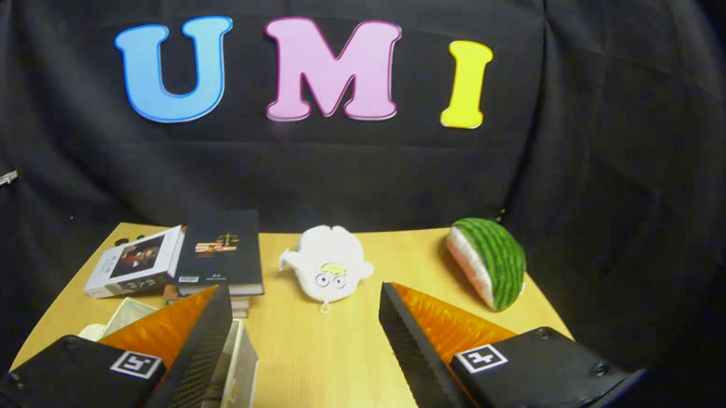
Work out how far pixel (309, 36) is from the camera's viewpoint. 64.6 cm
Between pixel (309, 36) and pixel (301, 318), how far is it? 75.4 cm
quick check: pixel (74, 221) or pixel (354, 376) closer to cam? pixel (354, 376)
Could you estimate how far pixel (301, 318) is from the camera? 57.2 cm
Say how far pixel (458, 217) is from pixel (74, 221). 142.1 cm
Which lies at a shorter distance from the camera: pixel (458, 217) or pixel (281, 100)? pixel (281, 100)
